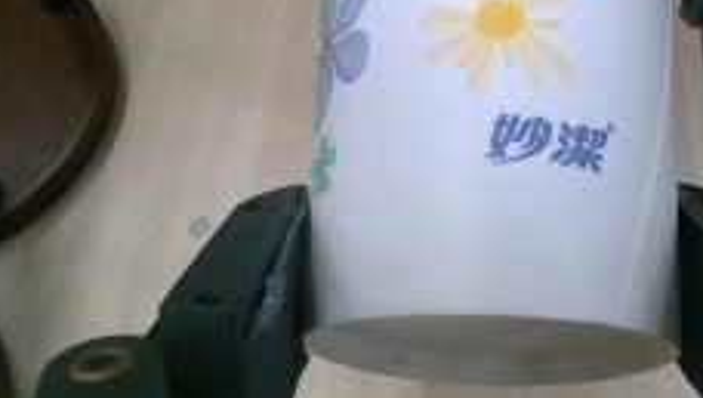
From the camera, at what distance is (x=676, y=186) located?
3.21 inches

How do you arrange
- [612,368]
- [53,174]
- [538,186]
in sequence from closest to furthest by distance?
[538,186], [612,368], [53,174]

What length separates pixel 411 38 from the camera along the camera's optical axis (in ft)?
0.251

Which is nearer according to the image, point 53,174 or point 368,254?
point 368,254

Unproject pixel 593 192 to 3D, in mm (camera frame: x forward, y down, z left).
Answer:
(71, -1, -27)

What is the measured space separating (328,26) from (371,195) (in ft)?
0.085

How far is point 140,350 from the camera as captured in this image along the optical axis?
0.226 ft

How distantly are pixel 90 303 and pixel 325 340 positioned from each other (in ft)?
0.375

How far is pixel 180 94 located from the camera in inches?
8.22

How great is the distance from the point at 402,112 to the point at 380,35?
1.0cm

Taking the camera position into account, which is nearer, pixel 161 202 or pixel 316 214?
pixel 316 214

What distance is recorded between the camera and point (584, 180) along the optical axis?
0.233 ft

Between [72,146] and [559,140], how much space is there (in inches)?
6.10

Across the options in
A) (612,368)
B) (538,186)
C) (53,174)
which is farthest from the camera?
(53,174)

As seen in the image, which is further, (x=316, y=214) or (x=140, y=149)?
(x=140, y=149)

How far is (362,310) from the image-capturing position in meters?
0.076

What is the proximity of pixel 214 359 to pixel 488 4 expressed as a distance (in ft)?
0.157

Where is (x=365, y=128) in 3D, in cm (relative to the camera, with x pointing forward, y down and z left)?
(7.9, -0.8, -0.2)

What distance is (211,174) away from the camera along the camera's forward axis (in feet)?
0.648

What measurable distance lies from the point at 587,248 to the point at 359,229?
0.085ft

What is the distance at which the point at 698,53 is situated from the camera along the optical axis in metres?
0.212

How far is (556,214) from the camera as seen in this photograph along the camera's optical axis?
0.231ft

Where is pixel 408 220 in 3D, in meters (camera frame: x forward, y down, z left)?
(0.074, 0.002, -0.006)
